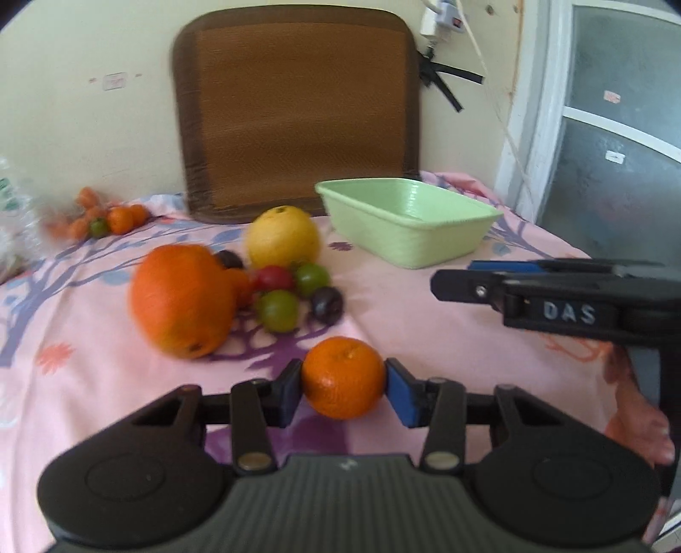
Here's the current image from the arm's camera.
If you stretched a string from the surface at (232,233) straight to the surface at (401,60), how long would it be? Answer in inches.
Straight-line distance, the surface at (232,233) to the surface at (401,60): 15.1 inches.
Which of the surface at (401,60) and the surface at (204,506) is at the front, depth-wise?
Of the surface at (204,506) and the surface at (401,60), the one nearer the lens is the surface at (204,506).
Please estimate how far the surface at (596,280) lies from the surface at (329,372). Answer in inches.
The surface at (596,280) and the surface at (329,372) are 5.0 inches apart.
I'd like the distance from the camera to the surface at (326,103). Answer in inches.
The estimated depth of the surface at (326,103) from the camera is 16.4 inches.
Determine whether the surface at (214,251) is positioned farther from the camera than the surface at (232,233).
no
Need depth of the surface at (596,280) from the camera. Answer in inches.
In this image, the depth of the surface at (596,280) is roughly 4.4 inches.
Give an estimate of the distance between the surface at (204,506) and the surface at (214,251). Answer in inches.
The distance from the surface at (204,506) to the surface at (214,251) is 11.3 inches.
